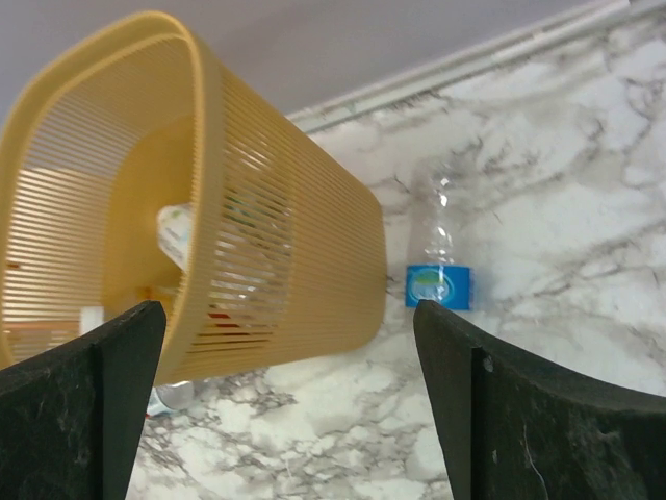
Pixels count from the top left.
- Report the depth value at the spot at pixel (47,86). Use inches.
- The camera is 13.6 inches from the spot at pixel (47,86).
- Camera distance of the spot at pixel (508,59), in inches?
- About 18.3 inches from the camera.
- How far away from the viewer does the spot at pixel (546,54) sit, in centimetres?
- Estimated at 44.8 centimetres.
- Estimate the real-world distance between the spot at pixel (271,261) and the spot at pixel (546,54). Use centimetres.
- approx 35.4 centimetres
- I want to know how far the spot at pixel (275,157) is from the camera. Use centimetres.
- It's 31.0 centimetres away.
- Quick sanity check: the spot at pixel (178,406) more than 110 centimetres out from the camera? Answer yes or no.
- No.
